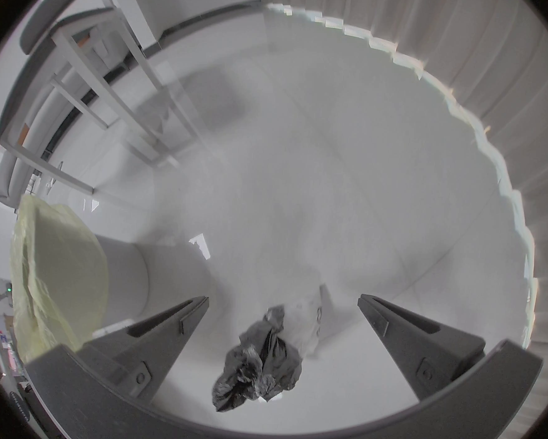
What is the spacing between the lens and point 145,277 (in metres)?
0.283

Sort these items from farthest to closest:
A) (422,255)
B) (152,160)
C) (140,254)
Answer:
1. (152,160)
2. (140,254)
3. (422,255)

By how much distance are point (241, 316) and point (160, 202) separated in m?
0.300

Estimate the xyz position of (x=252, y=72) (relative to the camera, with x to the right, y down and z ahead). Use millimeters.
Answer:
(-79, -497, 431)

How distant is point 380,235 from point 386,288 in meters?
0.097

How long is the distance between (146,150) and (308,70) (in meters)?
0.568

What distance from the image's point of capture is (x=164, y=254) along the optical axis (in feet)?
0.976

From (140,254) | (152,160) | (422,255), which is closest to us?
(422,255)

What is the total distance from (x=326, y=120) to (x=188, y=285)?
1.543 ft

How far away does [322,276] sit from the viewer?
0.848 ft

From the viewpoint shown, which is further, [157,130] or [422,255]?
[157,130]

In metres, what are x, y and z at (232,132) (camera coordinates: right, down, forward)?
(-0.101, -0.208, 0.357)

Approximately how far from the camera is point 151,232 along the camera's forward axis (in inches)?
12.36

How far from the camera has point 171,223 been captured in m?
0.313

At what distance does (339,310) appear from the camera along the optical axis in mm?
241

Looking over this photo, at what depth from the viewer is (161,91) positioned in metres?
0.479

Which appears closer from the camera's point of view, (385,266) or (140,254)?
(385,266)

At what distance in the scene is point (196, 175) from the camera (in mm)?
335

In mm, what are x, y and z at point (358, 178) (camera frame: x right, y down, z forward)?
(170, -83, 296)

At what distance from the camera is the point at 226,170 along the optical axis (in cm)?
32.9

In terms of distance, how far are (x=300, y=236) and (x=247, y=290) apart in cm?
13.2

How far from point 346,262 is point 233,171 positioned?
0.920ft
